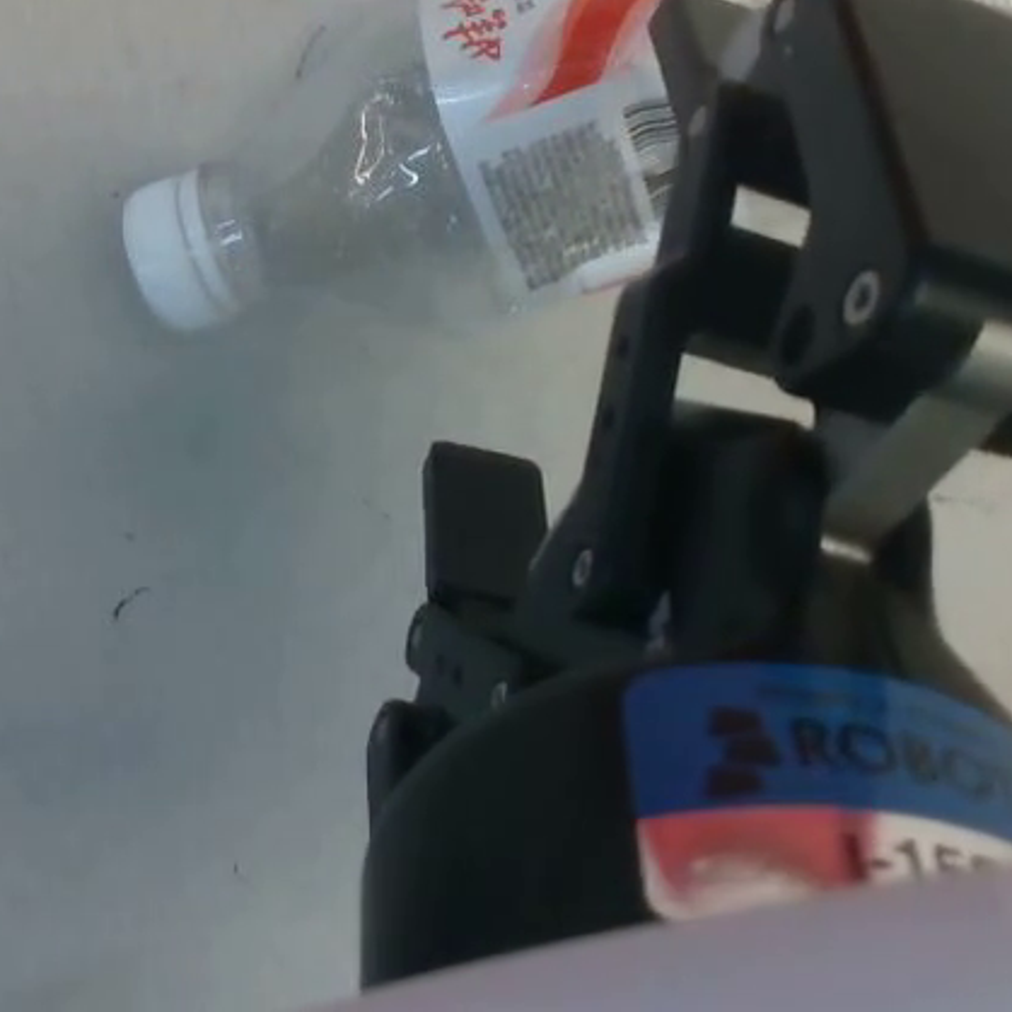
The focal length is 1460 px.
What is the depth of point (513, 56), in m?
0.263
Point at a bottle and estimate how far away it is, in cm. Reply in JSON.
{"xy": [464, 165], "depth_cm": 26.7}
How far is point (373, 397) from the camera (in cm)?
37.1
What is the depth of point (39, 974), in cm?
52.3
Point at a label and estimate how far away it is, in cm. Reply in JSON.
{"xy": [544, 71], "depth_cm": 26.0}
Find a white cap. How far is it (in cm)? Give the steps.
Pixel: (170, 249)
Edges: (152, 185), (200, 329)
Size in pixels = √((200 - 152)² + (329 - 185)²) = 152 px
Physical size ≈ 3.1 cm
Distance = focal length · physical size / size in pixels = 1460 · 3.1 / 152 = 29.8 cm
